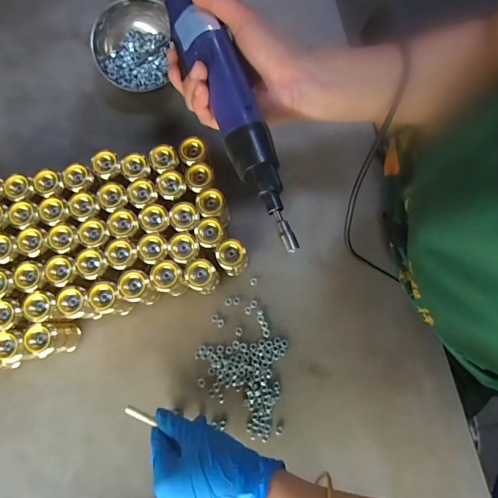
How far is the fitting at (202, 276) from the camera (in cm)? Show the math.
Endpoints: (184, 275), (219, 275)
Physical size ~ 3.9 cm
Size in pixels = 219 - 184 = 35 px
Focal length ~ 360 px
Depth = focal length * physical size / size in pixels = 360 * 3.9 / 35 = 40.1 cm
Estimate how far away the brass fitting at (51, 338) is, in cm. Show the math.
Endpoints: (22, 340), (81, 336)
Physical size ~ 6.3 cm
Size in pixels = sqrt((81 - 22)**2 + (340 - 336)**2) = 59 px
Depth = focal length * physical size / size in pixels = 360 * 6.3 / 59 = 38.4 cm
